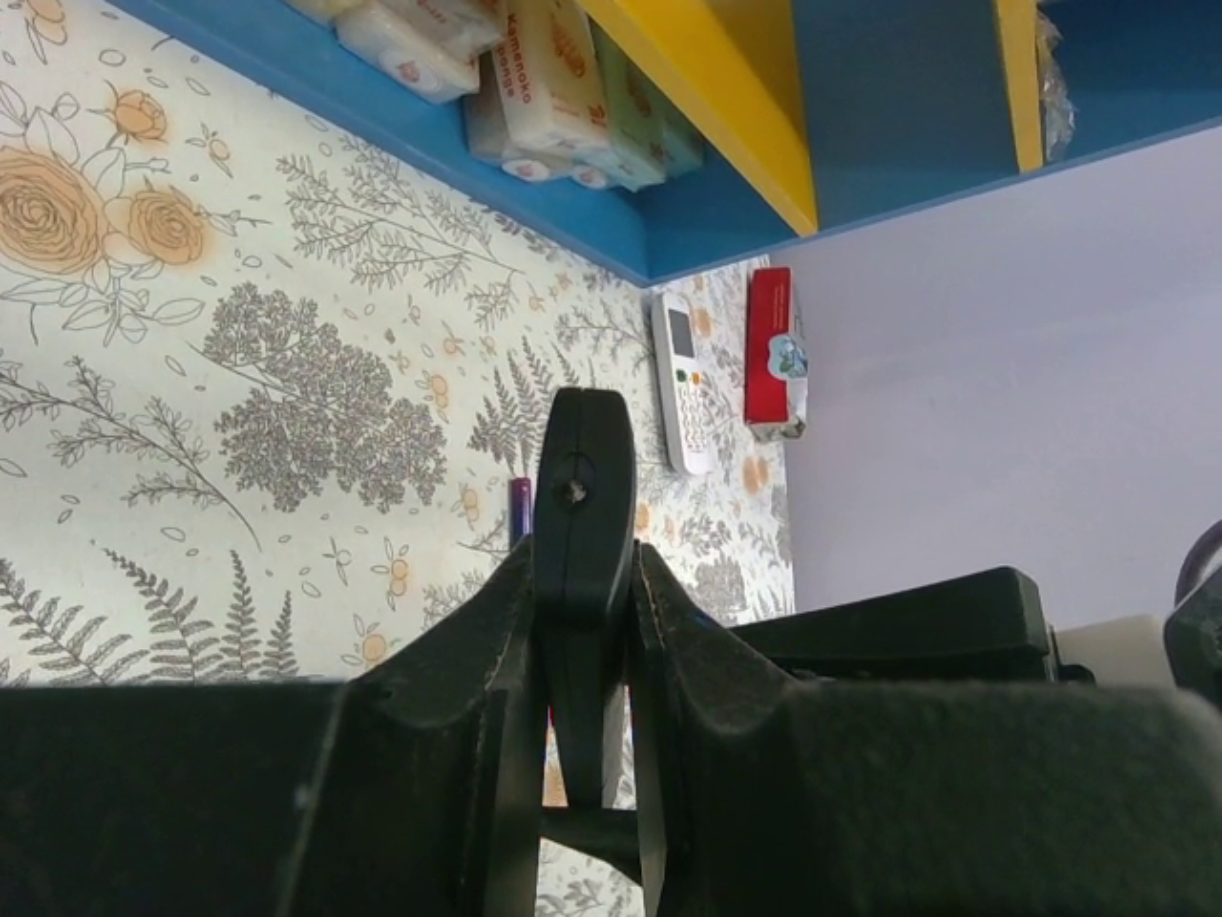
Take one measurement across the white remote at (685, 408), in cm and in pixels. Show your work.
Physical size ≈ 14.3 cm
Opposite edges: (671, 292), (693, 474)
Size in the image = √((693 − 671)² + (474 − 292)²) = 183 px
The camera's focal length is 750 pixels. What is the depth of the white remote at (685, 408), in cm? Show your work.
Distance from the camera = focal length × physical size / size in the image = 750 × 14.3 / 183 = 58.6 cm
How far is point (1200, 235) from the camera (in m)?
0.70
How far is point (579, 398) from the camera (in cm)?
10.7
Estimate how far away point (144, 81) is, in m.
0.27
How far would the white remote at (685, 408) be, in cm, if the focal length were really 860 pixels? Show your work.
Distance from the camera = focal length × physical size / size in the image = 860 × 14.3 / 183 = 67.2 cm
